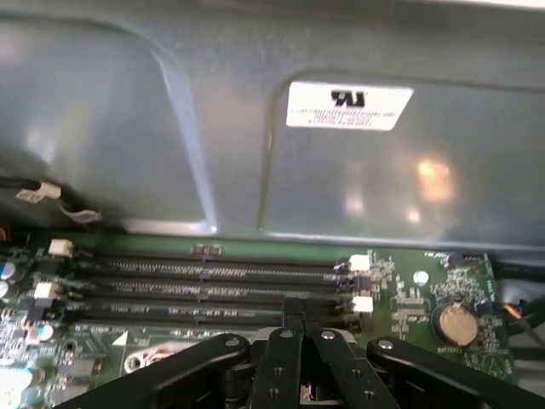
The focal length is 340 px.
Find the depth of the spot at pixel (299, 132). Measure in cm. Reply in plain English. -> About 9.6 cm.
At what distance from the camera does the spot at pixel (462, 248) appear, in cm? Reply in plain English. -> I'd say 18.8 cm.
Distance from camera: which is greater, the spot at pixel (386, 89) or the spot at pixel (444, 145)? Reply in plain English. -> I'd go with the spot at pixel (444, 145).
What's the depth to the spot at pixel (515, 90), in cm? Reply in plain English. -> Around 7.7 cm.
